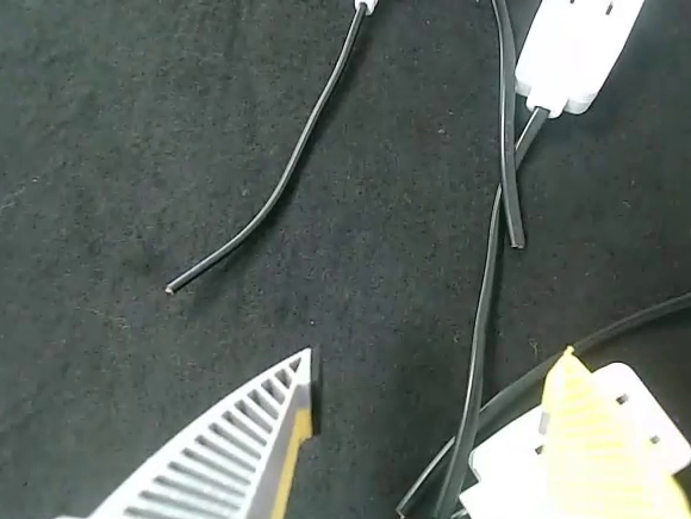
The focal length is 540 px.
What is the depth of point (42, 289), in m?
0.182
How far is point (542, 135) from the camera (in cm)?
18.8
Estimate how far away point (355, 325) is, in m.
0.172
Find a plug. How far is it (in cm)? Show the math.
Location: (577, 36)
Endpoints: (530, 29), (613, 66)
Size in the image = sqrt((613 - 530)^2 + (66 - 29)^2) = 91 px
Real size ≈ 3.0 cm
Depth = focal length * real size / size in the image = 540 * 3.0 / 91 = 17.8 cm
